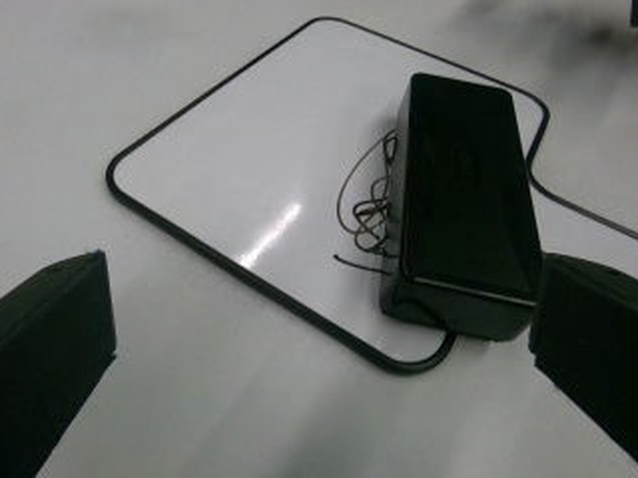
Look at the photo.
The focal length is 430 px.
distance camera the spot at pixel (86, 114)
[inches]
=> About 8.4 in.
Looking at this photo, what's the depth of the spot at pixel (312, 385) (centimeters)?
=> About 14.8 cm.
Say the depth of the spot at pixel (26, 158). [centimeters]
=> About 19.0 cm.
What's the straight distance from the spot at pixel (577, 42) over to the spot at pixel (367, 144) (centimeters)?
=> About 22.2 cm.
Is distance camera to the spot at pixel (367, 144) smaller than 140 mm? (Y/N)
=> N.
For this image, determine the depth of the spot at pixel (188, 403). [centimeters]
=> About 13.8 cm.
